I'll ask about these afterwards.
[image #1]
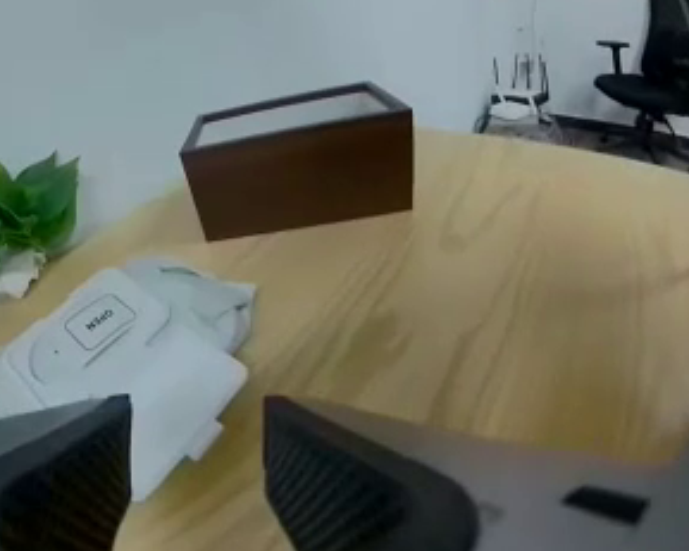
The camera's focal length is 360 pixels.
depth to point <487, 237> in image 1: 33 centimeters.
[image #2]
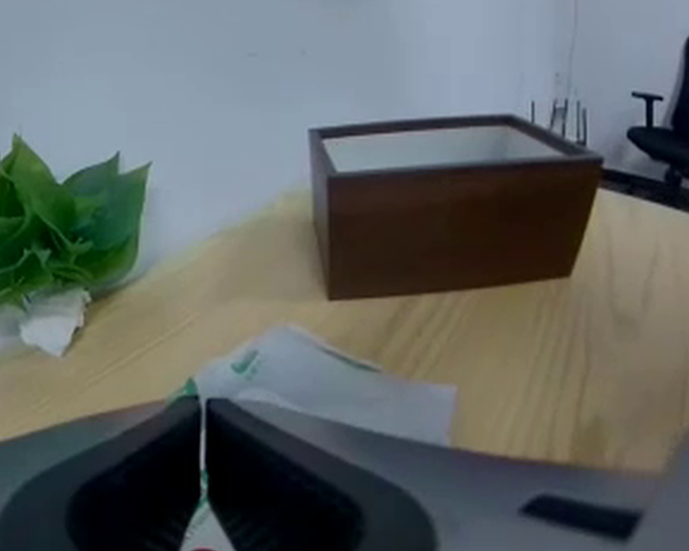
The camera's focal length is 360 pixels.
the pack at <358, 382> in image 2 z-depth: 17 centimeters.
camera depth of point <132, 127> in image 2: 25 centimeters.
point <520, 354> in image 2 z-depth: 25 centimeters.
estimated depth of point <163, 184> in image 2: 29 centimeters.
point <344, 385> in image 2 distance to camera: 17 centimeters.
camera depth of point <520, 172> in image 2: 25 centimeters.
